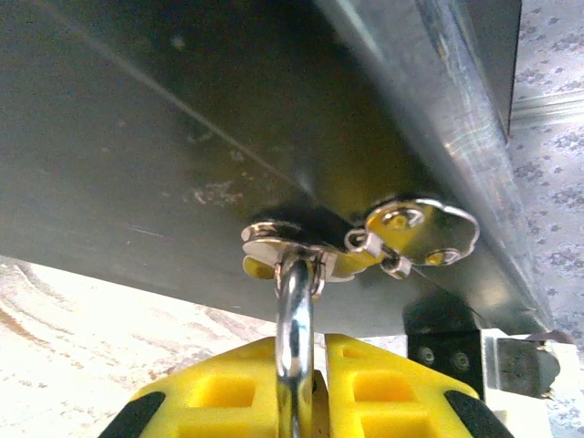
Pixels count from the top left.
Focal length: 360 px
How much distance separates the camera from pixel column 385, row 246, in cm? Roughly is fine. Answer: 7 cm
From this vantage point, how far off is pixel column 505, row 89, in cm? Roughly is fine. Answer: 35 cm
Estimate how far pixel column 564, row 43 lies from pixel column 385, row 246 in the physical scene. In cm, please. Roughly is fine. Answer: 72 cm
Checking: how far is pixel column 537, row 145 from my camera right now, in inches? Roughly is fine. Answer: 28 in
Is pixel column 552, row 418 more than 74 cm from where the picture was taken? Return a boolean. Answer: False
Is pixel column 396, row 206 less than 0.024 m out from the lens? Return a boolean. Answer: False
